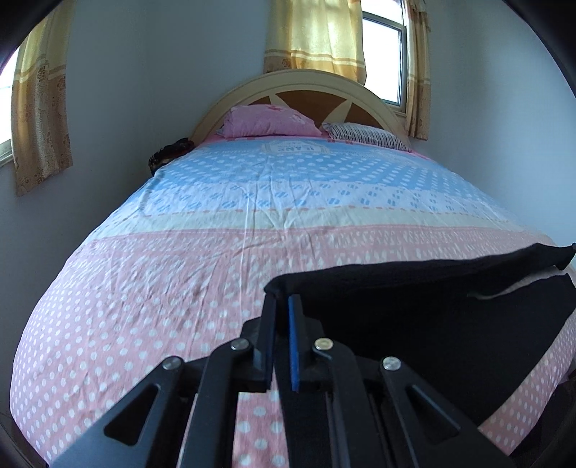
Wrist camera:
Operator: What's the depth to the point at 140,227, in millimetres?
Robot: The camera is 354 millimetres from the point at 140,227.
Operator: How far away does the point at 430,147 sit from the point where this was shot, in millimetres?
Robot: Its depth is about 1707 millimetres.
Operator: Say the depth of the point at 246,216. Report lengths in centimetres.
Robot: That's 39.2 centimetres.
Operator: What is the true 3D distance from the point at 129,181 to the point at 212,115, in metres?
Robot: Just about 0.845 metres.
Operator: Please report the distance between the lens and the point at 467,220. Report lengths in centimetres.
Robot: Estimated at 43.4 centimetres.
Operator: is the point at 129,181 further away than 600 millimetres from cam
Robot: Yes.
